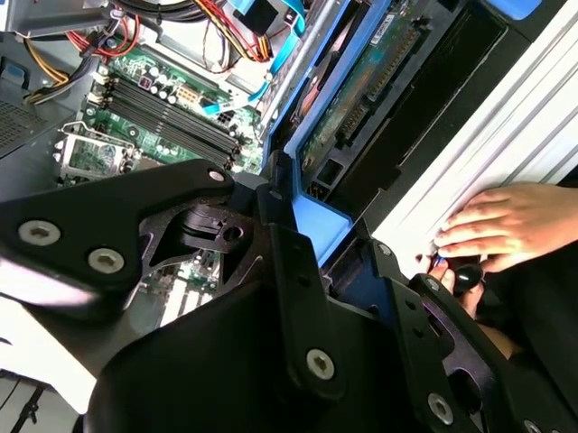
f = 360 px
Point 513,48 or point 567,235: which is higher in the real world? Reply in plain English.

The one that's higher is point 513,48.

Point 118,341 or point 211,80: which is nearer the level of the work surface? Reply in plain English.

Of point 118,341 and point 211,80, point 211,80 is lower.

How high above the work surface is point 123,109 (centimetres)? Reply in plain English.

Measured up from the work surface, point 123,109 is at 1.6 cm.

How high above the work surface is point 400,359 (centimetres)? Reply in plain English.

Relative to the work surface, the height of point 400,359 is 33.0 cm.

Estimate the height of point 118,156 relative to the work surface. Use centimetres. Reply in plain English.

Measured up from the work surface, point 118,156 is at 1.6 cm.

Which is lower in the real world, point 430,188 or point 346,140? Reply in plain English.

The one that's lower is point 430,188.

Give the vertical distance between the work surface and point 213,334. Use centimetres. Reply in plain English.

Measured up from the work surface, point 213,334 is at 33.2 cm.

